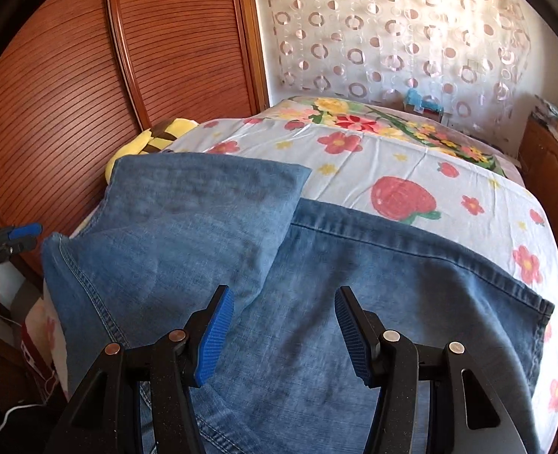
Checking: how far is the flowered sheet at (399, 171) from my camera right now in inches? 12.1
How far is the pants at (323, 277) from where the picture was taken in inches? 7.8
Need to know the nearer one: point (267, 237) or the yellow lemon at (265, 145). Not in view.
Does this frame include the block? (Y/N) N.
